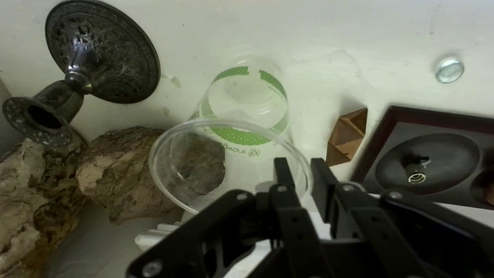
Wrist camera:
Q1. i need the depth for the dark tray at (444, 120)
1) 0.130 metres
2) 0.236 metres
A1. 2

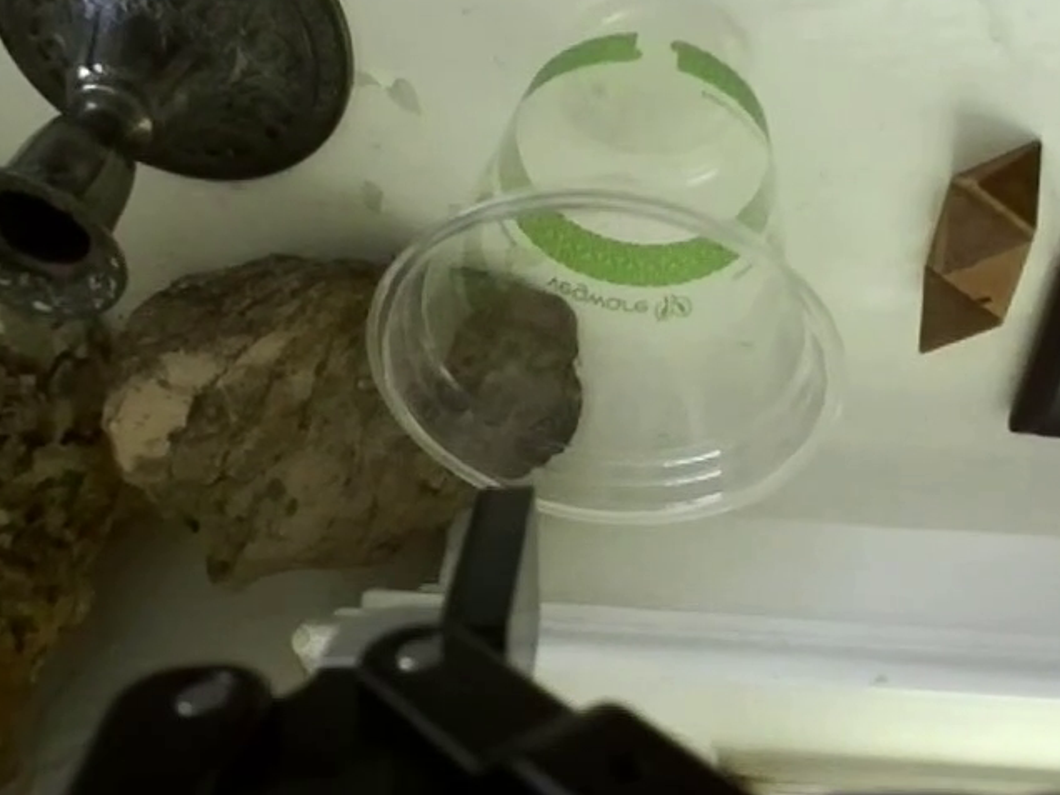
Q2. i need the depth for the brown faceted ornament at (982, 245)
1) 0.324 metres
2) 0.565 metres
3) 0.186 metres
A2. 1

